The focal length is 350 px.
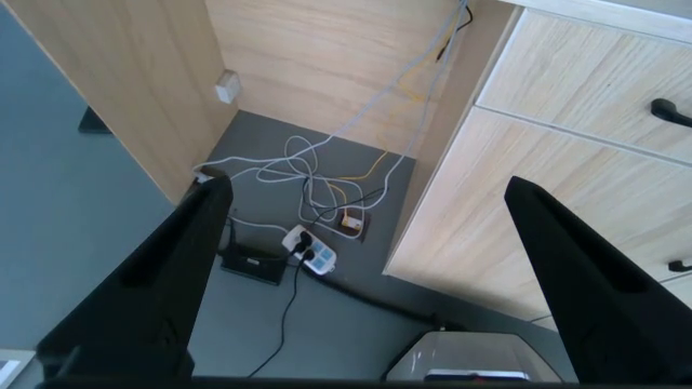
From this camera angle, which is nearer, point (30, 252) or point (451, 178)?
point (451, 178)

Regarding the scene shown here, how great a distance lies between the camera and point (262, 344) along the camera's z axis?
967 millimetres

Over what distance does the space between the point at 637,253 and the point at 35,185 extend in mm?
1560

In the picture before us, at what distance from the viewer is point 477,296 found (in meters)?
0.956

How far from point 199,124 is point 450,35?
0.763 meters

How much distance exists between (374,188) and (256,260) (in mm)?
433

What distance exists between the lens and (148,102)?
0.894 m

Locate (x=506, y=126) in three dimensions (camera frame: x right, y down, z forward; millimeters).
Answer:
(201, -88, 444)

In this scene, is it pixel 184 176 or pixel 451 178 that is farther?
pixel 184 176

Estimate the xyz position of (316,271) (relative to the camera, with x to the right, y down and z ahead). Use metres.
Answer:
(-0.080, 0.214, 1.050)

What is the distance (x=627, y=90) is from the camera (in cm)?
35.9

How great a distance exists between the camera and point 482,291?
0.916 meters

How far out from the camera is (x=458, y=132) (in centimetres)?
47.8

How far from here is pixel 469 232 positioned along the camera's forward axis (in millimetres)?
689

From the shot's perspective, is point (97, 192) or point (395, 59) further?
point (97, 192)

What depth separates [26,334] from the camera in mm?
942

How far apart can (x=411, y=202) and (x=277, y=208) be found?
48.6cm

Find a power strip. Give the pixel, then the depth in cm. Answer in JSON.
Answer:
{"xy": [314, 254], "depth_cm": 106.8}
